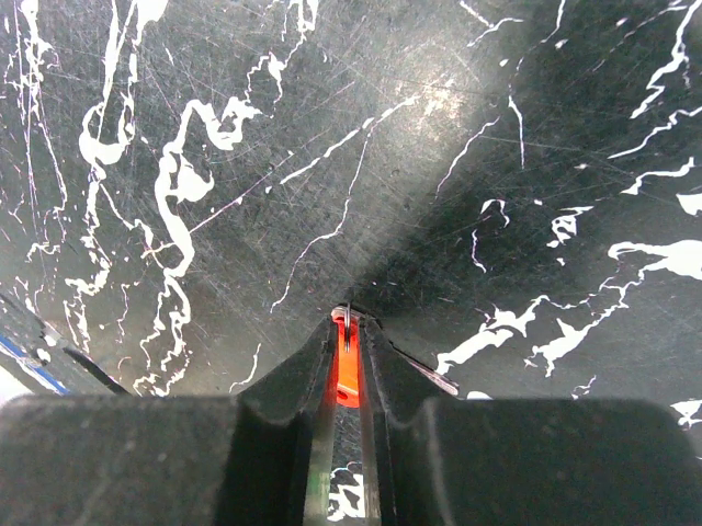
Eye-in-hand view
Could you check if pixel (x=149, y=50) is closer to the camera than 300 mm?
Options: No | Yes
Yes
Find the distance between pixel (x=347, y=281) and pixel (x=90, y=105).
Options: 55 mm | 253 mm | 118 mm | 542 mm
118 mm
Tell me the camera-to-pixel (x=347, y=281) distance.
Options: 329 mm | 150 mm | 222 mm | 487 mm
150 mm
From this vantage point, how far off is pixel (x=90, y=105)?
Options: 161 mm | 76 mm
161 mm
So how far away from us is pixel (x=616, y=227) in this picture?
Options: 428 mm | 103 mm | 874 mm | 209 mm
103 mm
